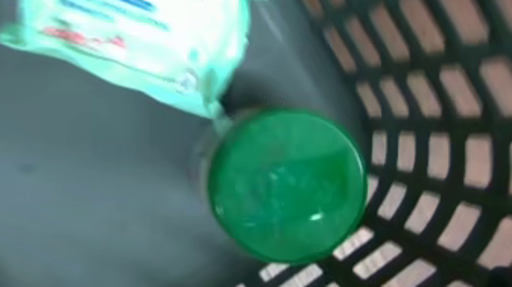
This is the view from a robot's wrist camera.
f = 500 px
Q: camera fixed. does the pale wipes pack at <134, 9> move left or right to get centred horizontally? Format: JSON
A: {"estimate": "right"}
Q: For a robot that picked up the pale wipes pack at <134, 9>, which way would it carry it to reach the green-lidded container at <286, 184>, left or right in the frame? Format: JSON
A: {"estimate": "right"}
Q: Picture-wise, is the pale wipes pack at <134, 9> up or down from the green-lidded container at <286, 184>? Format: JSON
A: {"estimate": "up"}
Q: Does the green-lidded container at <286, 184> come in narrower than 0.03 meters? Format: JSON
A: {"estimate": false}
